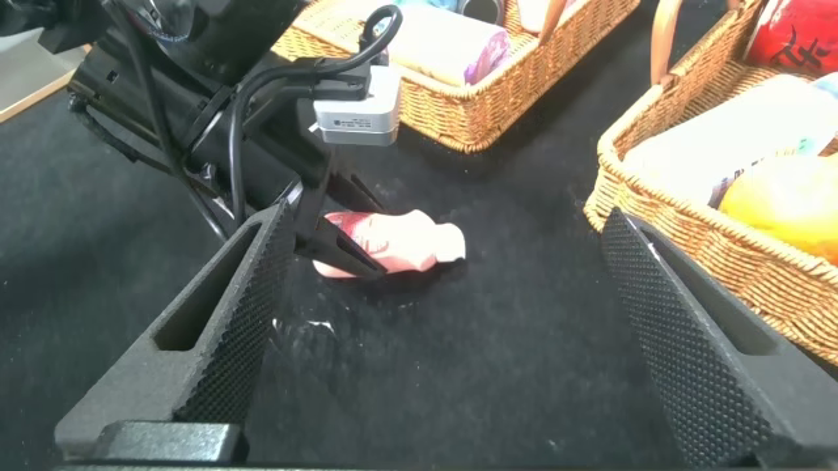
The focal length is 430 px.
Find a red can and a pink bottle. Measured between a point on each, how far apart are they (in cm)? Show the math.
Red can: pixel (792, 45), depth ≈ 34.0 cm
Pink bottle: pixel (411, 242), depth ≈ 31.0 cm
Offset in the image plane ≈ 34.5 cm
Depth offset = 34.0 - 31.0 = 3.0 cm
Distance = sqrt(offset in the image plane^2 + depth offset^2) = sqrt(34.5^2 + 3.0^2) = 34.6 cm
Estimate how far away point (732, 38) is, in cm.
34.7
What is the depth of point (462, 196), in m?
0.363
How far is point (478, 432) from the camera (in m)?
0.259
